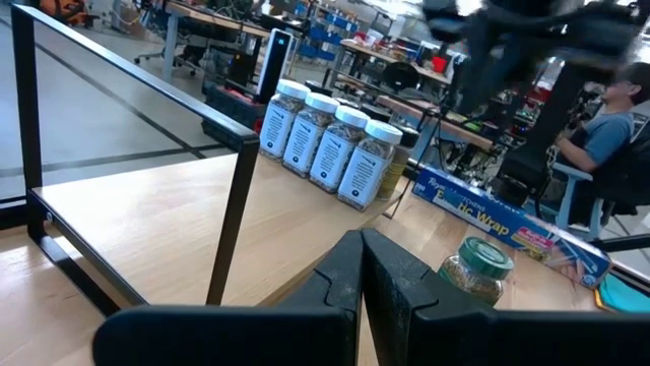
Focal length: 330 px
Prompt: Calculate the gripper-frame translation, excluding approach, that aligns the gripper with the green-lidded jar seen at <477, 268>.
Response: 117 millimetres right and 106 millimetres down.

Prompt: To grab the white-lidded spice jar seen at <315, 117>, do I steer left or right?
Response: Left.

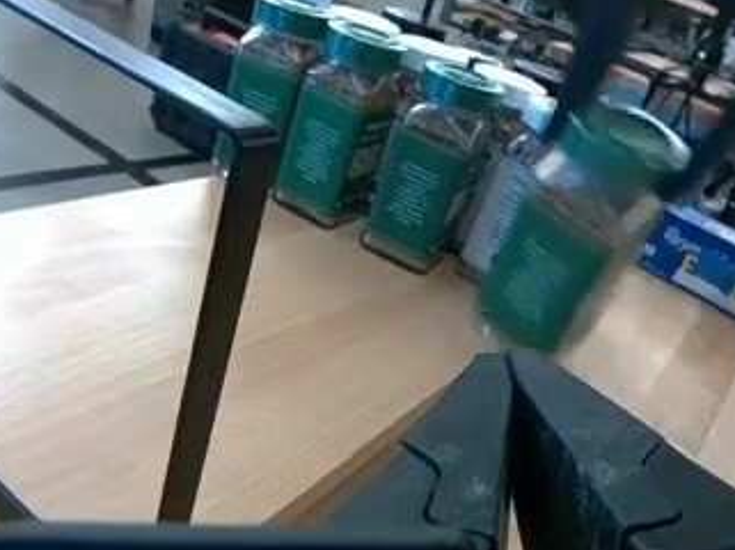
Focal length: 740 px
Prompt: Calculate the gripper-frame translation, excluding approach, that aligns the gripper with the lid seen at <362, 49>.
Response: 47 millimetres left and 24 millimetres up.

Prompt: To grab the green-lidded spice jar seen at <346, 95>, do I steer left or right?
Response: Left.

